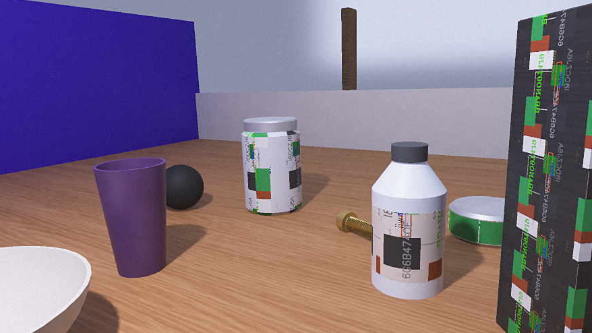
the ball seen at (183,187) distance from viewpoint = 57.3 centimeters
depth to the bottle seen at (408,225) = 32.9 centimeters
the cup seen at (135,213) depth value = 37.8 centimeters
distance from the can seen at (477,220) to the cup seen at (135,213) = 34.6 centimeters
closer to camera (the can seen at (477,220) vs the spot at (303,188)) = The can seen at (477,220)
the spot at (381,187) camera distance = 34.2 centimeters
